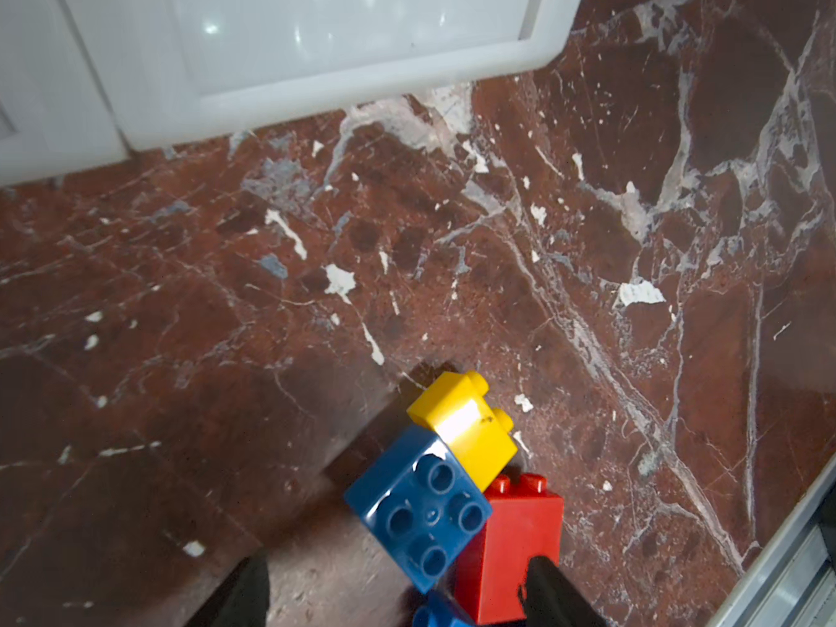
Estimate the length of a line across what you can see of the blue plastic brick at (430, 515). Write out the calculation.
Real span ≈ 3.6 cm
Edges: (376, 461), (463, 548)
Span in pixels = √((463 - 376)² + (548 - 461)²) = 123 px
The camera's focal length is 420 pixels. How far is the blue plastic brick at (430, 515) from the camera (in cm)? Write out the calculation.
Depth = focal length · real span / span in pixels = 420 · 3.6 / 123 = 12.3 cm
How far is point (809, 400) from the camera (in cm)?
23.0
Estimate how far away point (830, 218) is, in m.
0.236
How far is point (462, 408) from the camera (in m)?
0.130
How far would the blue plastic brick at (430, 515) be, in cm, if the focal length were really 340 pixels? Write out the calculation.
Depth = focal length · real span / span in pixels = 340 · 3.6 / 123 = 10.0 cm
